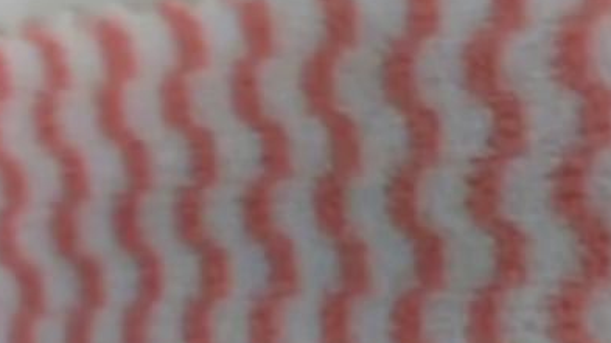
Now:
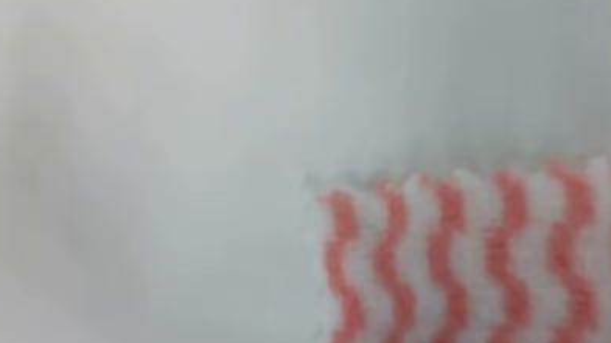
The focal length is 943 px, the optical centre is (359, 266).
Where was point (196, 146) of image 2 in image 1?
out of view
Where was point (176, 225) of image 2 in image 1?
out of view
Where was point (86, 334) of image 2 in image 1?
out of view
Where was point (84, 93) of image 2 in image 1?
out of view
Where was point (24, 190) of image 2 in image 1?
out of view
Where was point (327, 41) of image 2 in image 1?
out of view
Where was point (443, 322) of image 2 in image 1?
out of view
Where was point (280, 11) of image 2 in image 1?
out of view
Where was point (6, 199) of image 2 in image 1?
out of view
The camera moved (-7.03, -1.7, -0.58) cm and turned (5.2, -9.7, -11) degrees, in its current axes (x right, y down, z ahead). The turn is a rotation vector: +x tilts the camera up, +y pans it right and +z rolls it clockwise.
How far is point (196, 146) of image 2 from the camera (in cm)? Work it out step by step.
In image 1: out of view, so can't triangulate
Depth by eye ≈ 26.3 cm
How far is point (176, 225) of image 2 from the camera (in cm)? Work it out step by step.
In image 1: out of view, so can't triangulate
Depth by eye ≈ 26.5 cm
